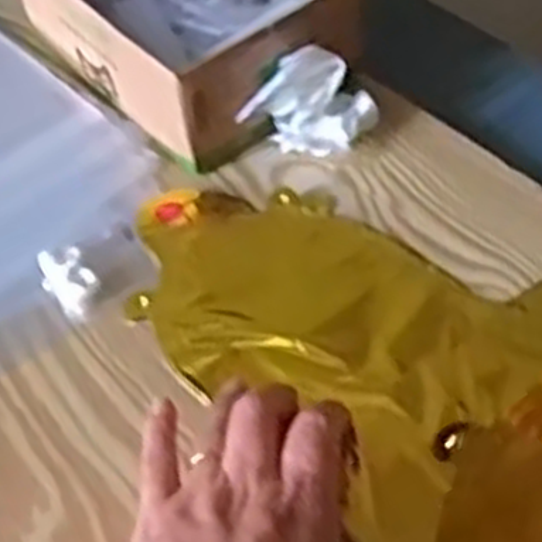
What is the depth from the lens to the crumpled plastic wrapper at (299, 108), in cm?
56.8
